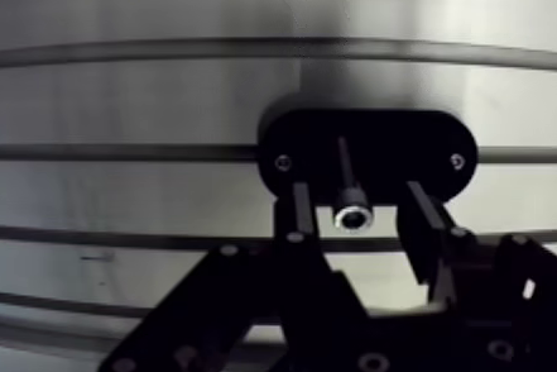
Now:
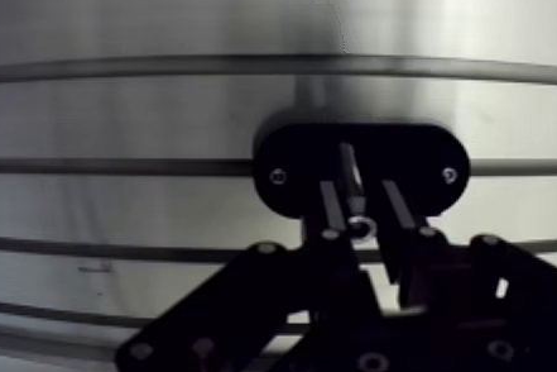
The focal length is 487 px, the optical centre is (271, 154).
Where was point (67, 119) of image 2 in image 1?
[68, 104]
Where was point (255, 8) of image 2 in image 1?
out of view
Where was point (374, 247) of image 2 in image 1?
[379, 236]
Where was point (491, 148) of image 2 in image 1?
[499, 135]
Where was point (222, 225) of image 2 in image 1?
[225, 213]
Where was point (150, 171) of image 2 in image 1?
[152, 157]
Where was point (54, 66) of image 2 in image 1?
[55, 51]
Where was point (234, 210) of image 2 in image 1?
[237, 197]
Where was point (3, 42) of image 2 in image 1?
[3, 27]
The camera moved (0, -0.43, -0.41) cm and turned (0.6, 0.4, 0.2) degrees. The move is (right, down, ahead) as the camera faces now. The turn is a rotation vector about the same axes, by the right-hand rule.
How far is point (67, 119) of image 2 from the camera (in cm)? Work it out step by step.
In image 1: (68, 104)
Lens distortion: too large to triangulate
Estimated depth ≈ 22.5 cm
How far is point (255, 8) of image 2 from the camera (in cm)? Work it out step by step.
In image 1: out of view, so can't triangulate
Estimated depth ≈ 20.5 cm
